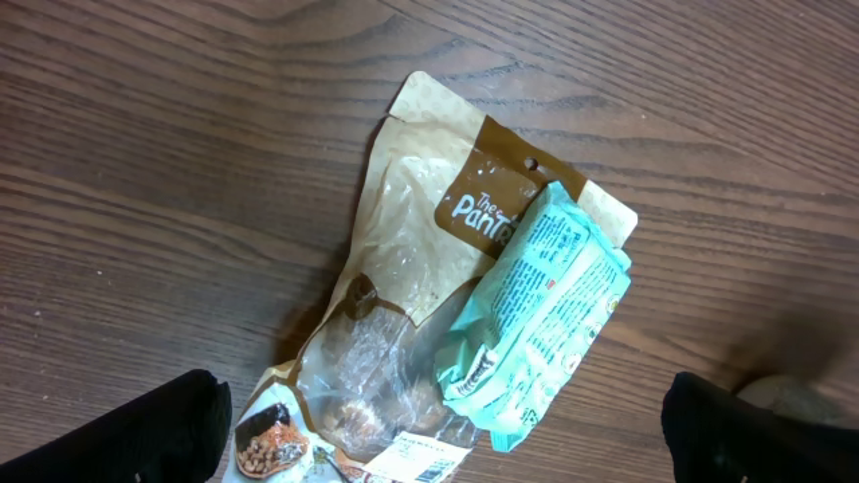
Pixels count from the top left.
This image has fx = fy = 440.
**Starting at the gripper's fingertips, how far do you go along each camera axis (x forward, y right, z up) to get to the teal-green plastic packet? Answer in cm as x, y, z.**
(11.9, 6.1, 1.1)

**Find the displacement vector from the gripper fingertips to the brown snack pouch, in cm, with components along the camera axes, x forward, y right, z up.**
(11.9, 1.4, 6.7)

